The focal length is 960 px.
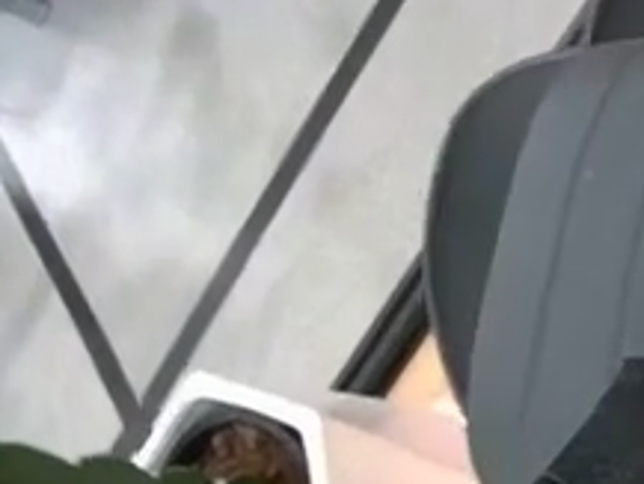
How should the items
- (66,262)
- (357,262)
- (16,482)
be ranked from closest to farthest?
(16,482) < (357,262) < (66,262)

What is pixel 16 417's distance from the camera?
2580mm

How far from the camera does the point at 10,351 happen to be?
2.685 m

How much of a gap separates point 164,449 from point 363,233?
1.429 metres

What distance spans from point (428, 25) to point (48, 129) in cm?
135.1

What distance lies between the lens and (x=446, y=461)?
1.266 ft

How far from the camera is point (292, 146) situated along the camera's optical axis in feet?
6.722

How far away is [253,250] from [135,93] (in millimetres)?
708

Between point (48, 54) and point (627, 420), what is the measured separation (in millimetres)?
3003

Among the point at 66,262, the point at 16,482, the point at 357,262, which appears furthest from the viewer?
the point at 66,262

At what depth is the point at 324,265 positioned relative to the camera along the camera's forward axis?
1885 mm

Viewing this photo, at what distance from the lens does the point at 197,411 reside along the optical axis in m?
0.402

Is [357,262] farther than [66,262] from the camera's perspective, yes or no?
No

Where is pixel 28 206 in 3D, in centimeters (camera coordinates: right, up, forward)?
(-74.1, 9.4, 280.7)

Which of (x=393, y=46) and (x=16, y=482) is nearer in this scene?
(x=16, y=482)

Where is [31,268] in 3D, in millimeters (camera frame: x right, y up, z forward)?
(-708, -68, 2708)

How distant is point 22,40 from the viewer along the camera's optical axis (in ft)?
10.127

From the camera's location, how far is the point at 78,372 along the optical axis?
2.417m

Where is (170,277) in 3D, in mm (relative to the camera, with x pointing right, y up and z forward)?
(-309, -77, 2245)

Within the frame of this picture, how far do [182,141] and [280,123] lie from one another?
34.1cm

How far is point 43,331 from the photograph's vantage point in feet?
8.503

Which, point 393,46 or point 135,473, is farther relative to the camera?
point 393,46

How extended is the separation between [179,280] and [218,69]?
49.0cm
